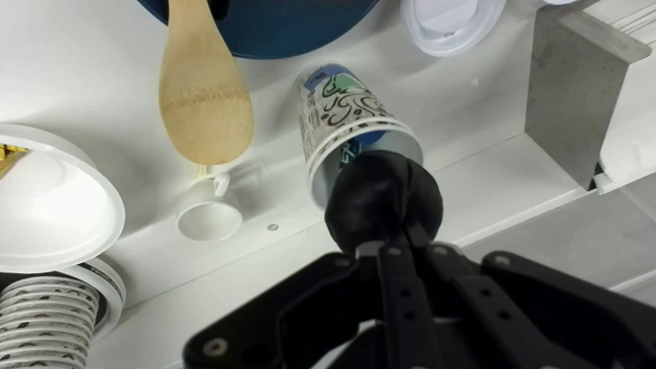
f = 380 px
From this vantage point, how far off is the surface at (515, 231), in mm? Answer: 508 mm
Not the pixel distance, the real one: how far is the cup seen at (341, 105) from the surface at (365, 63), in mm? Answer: 110 mm
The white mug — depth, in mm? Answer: 392 mm
